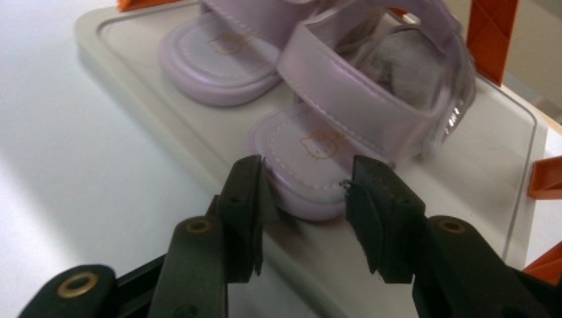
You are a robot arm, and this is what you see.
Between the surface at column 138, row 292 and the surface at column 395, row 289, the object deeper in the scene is the surface at column 395, row 289.
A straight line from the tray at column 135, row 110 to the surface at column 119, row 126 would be 0.01 metres long.
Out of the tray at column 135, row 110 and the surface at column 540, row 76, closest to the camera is the tray at column 135, row 110.
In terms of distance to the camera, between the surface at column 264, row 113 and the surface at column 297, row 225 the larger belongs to the surface at column 264, row 113.
